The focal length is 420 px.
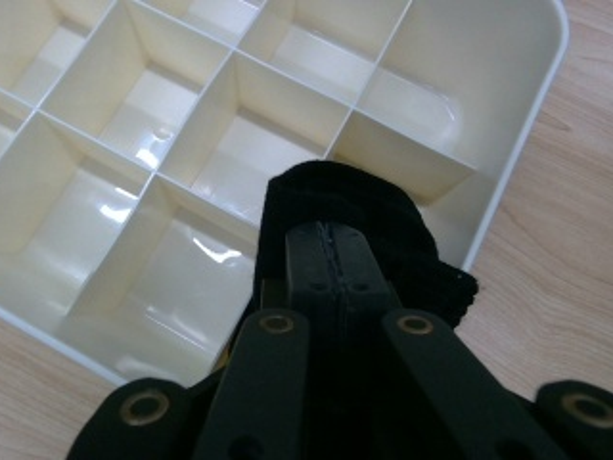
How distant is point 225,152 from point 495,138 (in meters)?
0.127

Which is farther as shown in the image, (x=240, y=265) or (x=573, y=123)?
(x=573, y=123)

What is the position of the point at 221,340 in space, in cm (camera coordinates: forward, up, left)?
(19.7, -5.3, 4.1)

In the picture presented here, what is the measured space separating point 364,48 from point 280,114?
2.56 inches

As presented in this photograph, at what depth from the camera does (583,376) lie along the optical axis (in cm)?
20.7

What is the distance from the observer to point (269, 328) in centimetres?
6.9

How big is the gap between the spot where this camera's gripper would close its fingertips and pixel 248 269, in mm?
99

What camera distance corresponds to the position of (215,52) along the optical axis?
185 millimetres

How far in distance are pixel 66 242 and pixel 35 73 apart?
97mm

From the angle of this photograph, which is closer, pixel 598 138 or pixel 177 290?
pixel 177 290

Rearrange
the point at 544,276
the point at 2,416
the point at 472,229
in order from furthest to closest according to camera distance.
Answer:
the point at 544,276 > the point at 2,416 > the point at 472,229

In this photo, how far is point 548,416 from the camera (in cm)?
5.6

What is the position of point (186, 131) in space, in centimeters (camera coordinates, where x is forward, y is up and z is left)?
(17.3, 4.1, 5.0)

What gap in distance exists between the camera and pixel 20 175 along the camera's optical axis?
171 mm

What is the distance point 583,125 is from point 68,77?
26.3 cm

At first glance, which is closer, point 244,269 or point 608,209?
point 244,269

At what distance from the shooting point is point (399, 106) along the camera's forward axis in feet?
0.752

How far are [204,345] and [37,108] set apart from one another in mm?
125

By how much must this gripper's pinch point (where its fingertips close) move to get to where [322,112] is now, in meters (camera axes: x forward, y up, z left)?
(0.074, 0.059, -0.004)

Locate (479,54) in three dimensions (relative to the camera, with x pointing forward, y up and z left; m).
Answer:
(0.197, 0.082, -0.081)

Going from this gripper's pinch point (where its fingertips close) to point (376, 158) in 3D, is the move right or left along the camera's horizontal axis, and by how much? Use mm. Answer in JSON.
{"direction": "right", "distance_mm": 30}

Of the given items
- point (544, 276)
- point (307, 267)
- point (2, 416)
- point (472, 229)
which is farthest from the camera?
point (544, 276)

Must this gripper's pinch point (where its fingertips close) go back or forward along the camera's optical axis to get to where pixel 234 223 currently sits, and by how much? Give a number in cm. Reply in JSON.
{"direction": "forward", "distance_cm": 6.2}

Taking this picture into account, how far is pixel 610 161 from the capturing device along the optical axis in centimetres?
23.3

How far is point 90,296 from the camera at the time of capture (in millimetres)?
160

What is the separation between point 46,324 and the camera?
0.130 m

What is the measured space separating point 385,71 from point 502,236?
108mm
